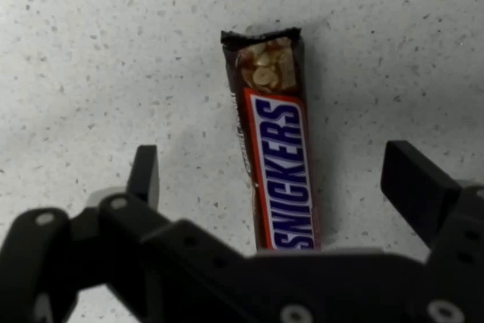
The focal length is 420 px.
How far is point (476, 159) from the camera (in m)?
0.203
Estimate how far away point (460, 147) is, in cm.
20.1
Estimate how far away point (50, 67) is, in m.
0.194
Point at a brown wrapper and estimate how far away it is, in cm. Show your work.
Pixel: (265, 57)
Edge pixels: (240, 142), (308, 137)
Size in the image = sqrt((308 - 240)^2 + (142 - 137)^2) = 68 px
Physical size ≈ 2.9 cm
Depth = focal length * physical size / size in the image = 420 * 2.9 / 68 = 17.9 cm
